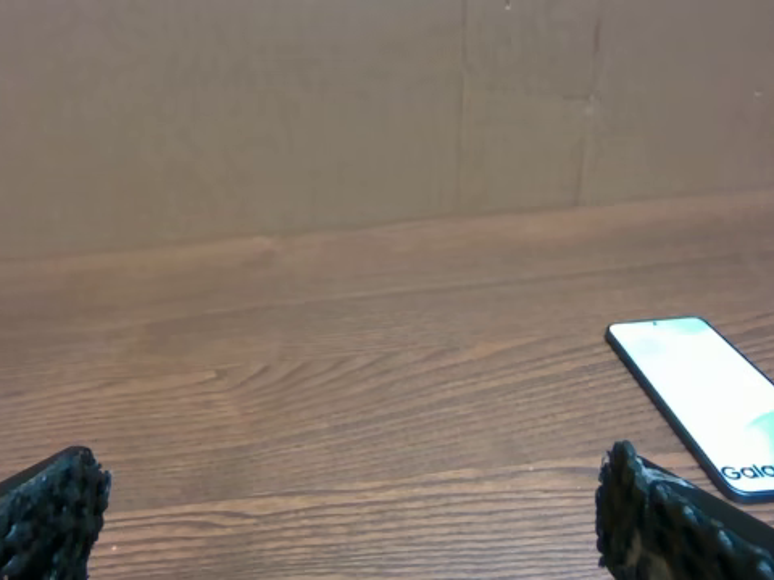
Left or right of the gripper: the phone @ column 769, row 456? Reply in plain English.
To center on the phone, the arm must translate right.
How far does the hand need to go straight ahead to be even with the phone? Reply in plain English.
Moving straight along its axis, the tool tip reaches the level of the phone after 14.6 cm.
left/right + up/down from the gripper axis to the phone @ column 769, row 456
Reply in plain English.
In the gripper frame, pointing the fingers straight at the phone @ column 769, row 456 calls for a shift of 22.7 cm to the right and 13.5 cm down.
